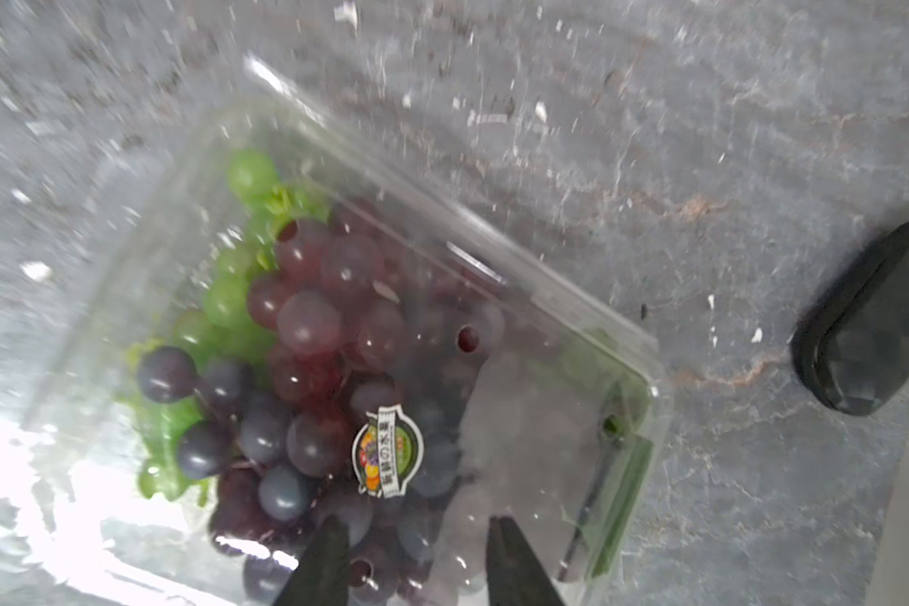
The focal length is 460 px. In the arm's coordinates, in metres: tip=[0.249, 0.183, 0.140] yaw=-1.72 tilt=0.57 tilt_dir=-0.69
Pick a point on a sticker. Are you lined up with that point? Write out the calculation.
Sticker: pixel (388, 443)
Where the gripper would land: (379, 457)
Offset right in the image: about 0.003 m
Offset up in the image: about 0.003 m
Image right, in the arm's axes = (cos(yaw), sin(yaw)) = (cos(-1.72), sin(-1.72)) = (-0.149, -0.989)
Image up, in the arm's axes = (-sin(yaw), cos(yaw)) = (0.989, -0.149)
Move = offset right * image right + offset up * image up = 0.003 * (-0.149, -0.989) + 0.003 * (0.989, -0.149) = (0.003, -0.003) m
Goal = tip + move = (0.249, 0.183) + (0.003, -0.003) = (0.252, 0.180) m
Distance to move = sqrt(0.003^2 + (-0.003)^2) = 0.004 m
Lined up (within 0.02 m)? 0.004 < 0.02, so yes
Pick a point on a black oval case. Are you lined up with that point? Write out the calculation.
Black oval case: pixel (867, 337)
Where the gripper would land: (379, 457)
Offset right in the image: about 0.336 m
Offset up in the image: about 0.019 m
Image right, in the arm's axes = (cos(yaw), sin(yaw)) = (cos(-1.72), sin(-1.72)) = (-0.149, -0.989)
Image up, in the arm's axes = (-sin(yaw), cos(yaw)) = (0.989, -0.149)
Move = offset right * image right + offset up * image up = 0.336 * (-0.149, -0.989) + 0.019 * (0.989, -0.149) = (-0.031, -0.335) m
Goal = tip + move = (0.249, 0.183) + (-0.031, -0.335) = (0.218, -0.152) m
Distance to move = sqrt((-0.031)^2 + (-0.335)^2) = 0.336 m
Lined up (within 0.02 m)? 0.336 >= 0.02, so no
